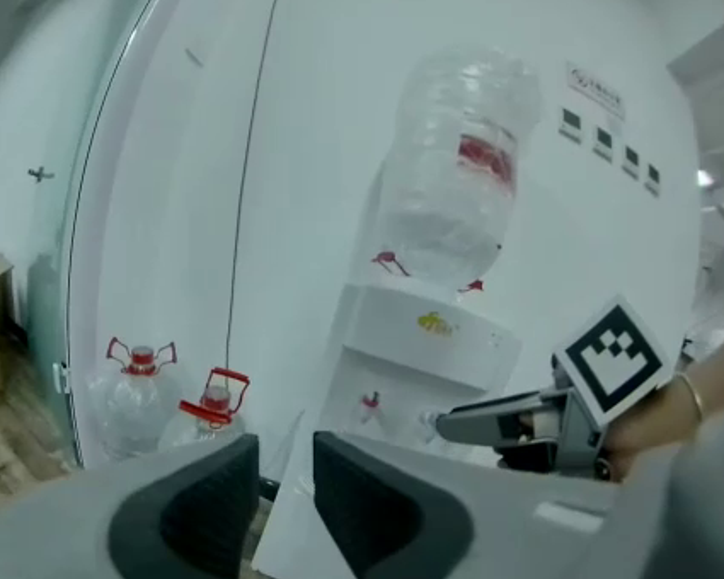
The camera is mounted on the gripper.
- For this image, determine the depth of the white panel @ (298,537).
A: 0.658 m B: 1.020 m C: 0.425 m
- C
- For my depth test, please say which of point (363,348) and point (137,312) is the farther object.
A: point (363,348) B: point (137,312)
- B
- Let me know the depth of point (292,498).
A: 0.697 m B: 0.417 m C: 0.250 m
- B
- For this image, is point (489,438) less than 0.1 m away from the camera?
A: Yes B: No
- B
